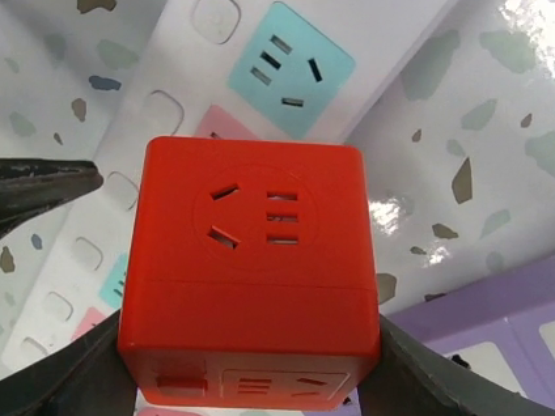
Q1. how far away is the red cube plug at (244, 258) from the camera in this shot
Measure in cm. A rough figure will do. Answer in a sentence.
A1. The red cube plug at (244, 258) sits about 12 cm away.

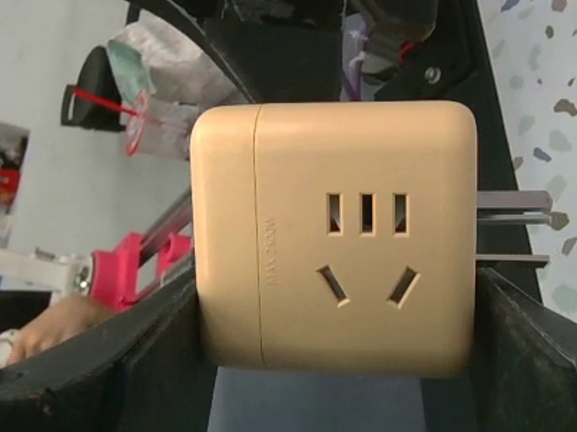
Q2. how far away is the plug at (335, 253) from the camera in this shot
Measure in cm. A rough figure will do. Answer in a sentence.
A2. The plug at (335, 253) sits about 11 cm away.

